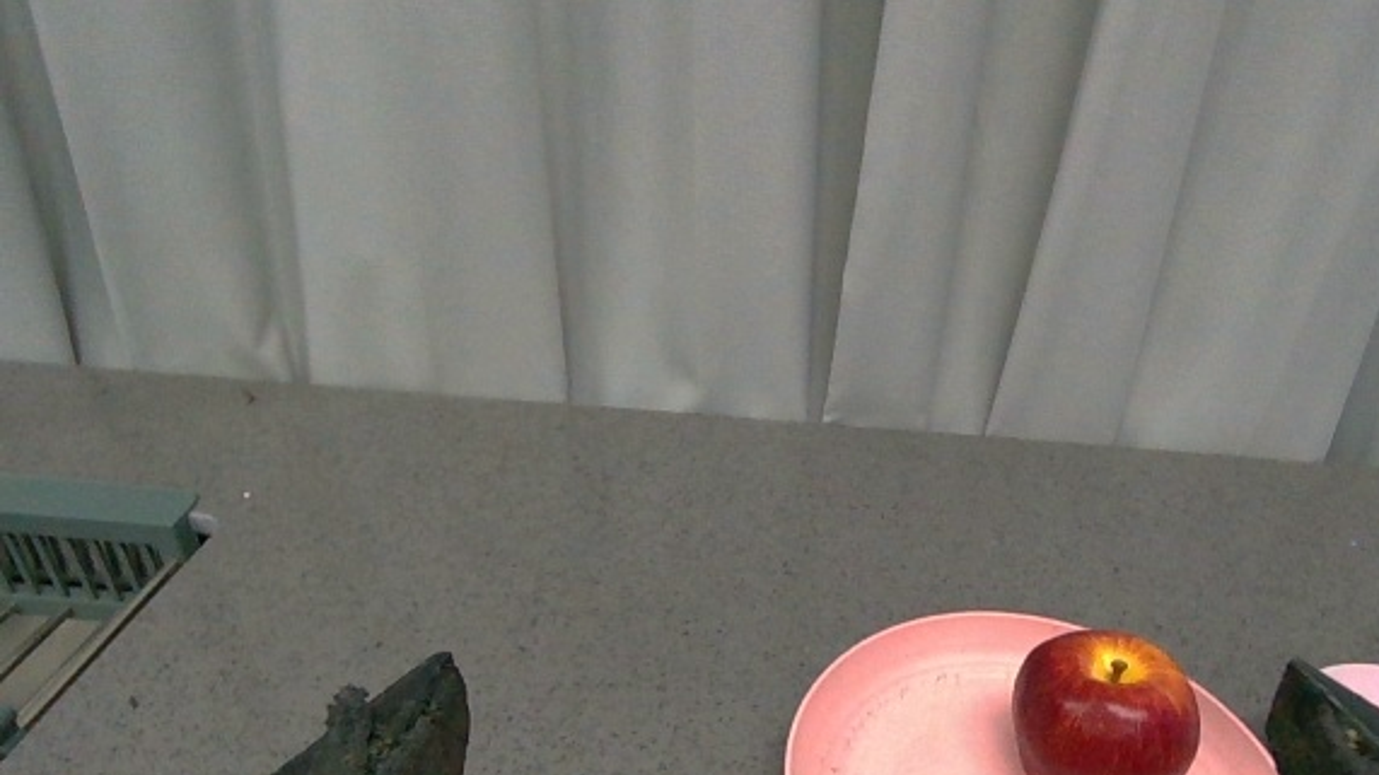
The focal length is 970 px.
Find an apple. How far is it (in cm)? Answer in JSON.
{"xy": [1107, 723], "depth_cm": 39.7}
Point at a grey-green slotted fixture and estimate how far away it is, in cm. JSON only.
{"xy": [88, 549], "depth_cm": 59.7}
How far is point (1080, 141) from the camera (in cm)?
60.7
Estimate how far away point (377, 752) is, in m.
0.08
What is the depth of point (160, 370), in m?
0.75
